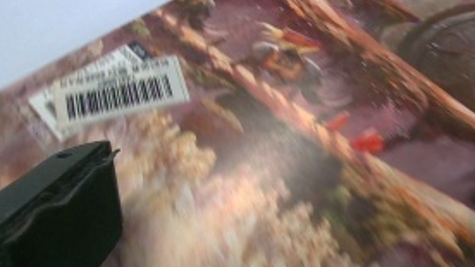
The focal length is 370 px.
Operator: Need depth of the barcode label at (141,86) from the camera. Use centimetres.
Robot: about 12.2 cm
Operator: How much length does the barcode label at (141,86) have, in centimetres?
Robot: about 4.0 cm
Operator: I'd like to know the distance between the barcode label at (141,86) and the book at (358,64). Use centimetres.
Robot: about 7.6 cm
